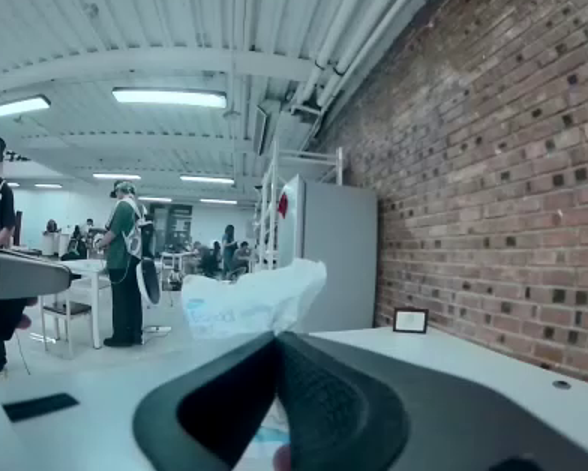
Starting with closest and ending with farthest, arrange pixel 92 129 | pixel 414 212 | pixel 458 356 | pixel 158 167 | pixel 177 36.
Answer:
pixel 458 356
pixel 414 212
pixel 177 36
pixel 92 129
pixel 158 167

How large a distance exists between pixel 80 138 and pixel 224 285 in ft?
16.830

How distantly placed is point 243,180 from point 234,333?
4.452 metres

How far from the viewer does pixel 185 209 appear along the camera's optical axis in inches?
165.87

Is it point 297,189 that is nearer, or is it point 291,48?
point 297,189

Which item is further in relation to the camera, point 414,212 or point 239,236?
point 239,236

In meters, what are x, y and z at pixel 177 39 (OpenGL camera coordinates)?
(-1.079, 1.839, -1.550)

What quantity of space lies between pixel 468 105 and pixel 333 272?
3.562 ft

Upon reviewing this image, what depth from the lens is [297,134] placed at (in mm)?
2791

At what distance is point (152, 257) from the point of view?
6.735ft

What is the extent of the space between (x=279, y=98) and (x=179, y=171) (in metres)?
2.698

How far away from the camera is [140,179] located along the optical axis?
394.0 cm

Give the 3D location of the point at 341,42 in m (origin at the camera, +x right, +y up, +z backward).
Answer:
(0.406, 1.568, -1.486)

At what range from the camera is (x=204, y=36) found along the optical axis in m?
1.563

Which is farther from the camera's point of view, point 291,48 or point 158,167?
point 158,167

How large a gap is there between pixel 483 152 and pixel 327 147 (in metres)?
1.897

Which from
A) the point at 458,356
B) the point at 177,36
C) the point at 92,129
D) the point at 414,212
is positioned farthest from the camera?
the point at 92,129

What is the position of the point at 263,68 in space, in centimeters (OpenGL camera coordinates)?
(-27.8, 158.5, -182.3)

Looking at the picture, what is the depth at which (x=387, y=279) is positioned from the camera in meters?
1.365

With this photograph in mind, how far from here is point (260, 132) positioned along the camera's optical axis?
9.330 ft

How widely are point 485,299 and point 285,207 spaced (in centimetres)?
115.9

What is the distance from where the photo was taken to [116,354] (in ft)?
5.283

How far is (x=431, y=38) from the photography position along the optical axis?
90.7 centimetres
